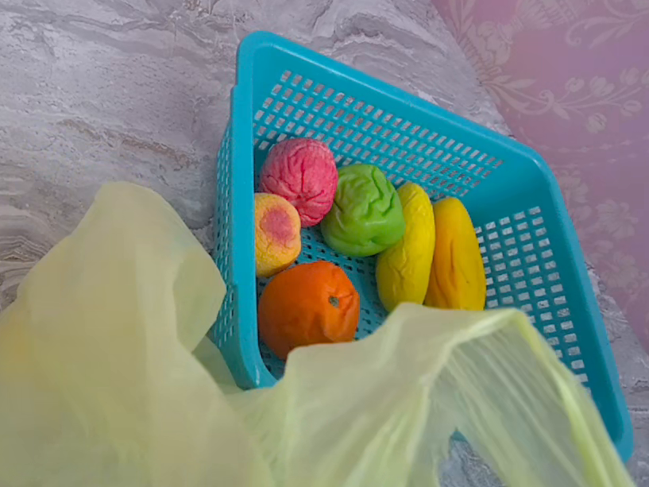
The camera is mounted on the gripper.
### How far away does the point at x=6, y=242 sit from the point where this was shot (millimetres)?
324 millimetres.

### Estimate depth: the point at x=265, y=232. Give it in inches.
15.6 inches.

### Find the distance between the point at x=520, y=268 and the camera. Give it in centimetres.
57.7 centimetres.

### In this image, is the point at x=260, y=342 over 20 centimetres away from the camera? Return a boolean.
True

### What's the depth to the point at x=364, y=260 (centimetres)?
53.5 centimetres.

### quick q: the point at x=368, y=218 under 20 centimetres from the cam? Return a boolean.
False

